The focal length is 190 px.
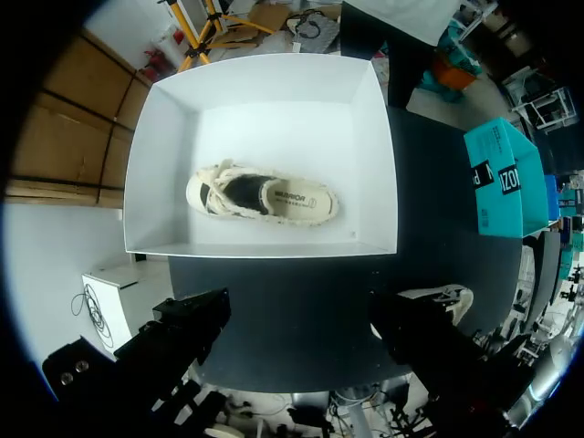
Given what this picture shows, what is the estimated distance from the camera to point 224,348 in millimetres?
341

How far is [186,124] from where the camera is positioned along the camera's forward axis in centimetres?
33.0

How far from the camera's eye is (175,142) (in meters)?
0.313

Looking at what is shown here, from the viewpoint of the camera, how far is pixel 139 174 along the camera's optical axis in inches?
8.99

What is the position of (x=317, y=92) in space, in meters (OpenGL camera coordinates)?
(0.032, 0.262, -0.310)

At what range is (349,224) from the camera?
344mm

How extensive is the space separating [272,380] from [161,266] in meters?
1.035

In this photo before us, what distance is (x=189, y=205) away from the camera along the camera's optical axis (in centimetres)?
33.6

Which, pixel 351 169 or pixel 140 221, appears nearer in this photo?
pixel 140 221

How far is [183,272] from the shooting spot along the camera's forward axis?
0.336 m

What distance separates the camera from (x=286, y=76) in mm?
263

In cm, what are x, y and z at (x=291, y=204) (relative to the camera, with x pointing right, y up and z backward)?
(-1.5, 3.6, -32.0)

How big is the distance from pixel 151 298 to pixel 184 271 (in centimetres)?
68.7

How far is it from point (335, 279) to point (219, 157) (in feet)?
1.063

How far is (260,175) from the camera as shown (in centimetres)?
28.0

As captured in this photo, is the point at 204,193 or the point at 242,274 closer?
the point at 204,193

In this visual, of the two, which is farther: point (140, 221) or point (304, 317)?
point (304, 317)

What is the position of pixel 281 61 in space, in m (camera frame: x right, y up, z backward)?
(-0.031, 0.267, -0.225)

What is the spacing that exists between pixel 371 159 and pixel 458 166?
0.314 m

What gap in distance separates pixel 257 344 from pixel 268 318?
75 millimetres

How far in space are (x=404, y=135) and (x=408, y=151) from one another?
38 mm
